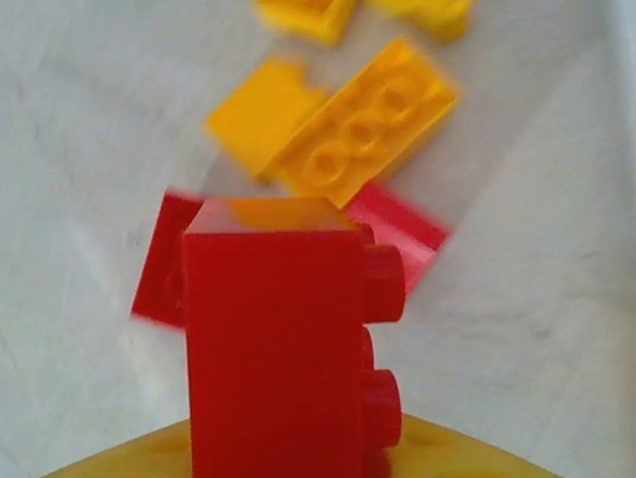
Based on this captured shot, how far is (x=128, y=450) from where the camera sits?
0.08 m

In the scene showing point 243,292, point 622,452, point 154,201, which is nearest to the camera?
point 243,292

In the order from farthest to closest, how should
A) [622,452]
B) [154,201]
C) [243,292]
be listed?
[154,201] → [622,452] → [243,292]

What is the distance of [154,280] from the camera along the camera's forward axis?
0.20 metres

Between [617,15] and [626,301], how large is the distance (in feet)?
0.30

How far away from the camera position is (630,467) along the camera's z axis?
0.19m

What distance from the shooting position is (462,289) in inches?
8.22

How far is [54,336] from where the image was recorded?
0.23m

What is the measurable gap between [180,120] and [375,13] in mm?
89

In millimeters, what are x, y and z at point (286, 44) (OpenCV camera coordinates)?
(-13, -78, 230)

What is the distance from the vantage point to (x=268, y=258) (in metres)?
0.06

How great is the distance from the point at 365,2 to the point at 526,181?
9.2cm

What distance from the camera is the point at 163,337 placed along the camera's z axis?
0.23 m

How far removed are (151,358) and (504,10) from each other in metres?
0.19

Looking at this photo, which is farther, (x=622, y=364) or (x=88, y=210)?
(x=88, y=210)

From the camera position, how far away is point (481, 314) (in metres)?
0.21

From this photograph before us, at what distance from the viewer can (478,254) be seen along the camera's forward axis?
209 mm

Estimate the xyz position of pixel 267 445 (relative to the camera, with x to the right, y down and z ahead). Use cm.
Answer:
(-0.5, 2.2, 6.1)

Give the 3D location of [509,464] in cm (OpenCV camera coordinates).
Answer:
(2.4, 2.8, 7.4)

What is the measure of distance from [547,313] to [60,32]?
231mm

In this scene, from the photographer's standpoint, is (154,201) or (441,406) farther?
(154,201)

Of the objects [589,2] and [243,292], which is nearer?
[243,292]
